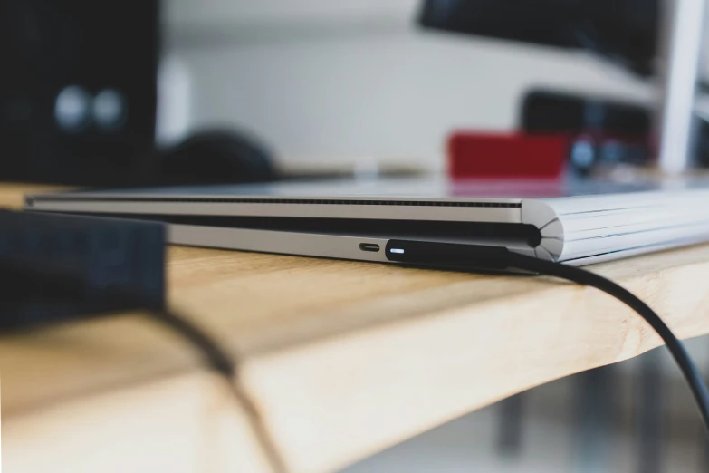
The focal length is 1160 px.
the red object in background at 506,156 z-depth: 1.26 m
